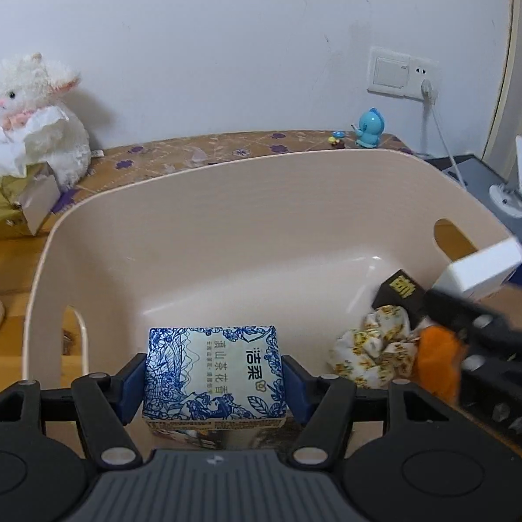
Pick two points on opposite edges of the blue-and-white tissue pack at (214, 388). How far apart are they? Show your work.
Physical span ≈ 4.6 cm
Edge pixels: (213, 327), (215, 431)
Apparent span = √((215 − 213)² + (431 − 327)²) = 104 px
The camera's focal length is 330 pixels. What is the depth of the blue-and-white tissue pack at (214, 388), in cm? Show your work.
Depth = focal length × physical span / apparent span = 330 × 4.6 / 104 = 14.6 cm
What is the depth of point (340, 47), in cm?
42.2
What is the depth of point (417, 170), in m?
0.23
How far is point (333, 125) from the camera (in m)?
0.54
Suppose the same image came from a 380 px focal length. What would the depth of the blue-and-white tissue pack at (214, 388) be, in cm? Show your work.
Depth = focal length × physical span / apparent span = 380 × 4.6 / 104 = 16.8 cm
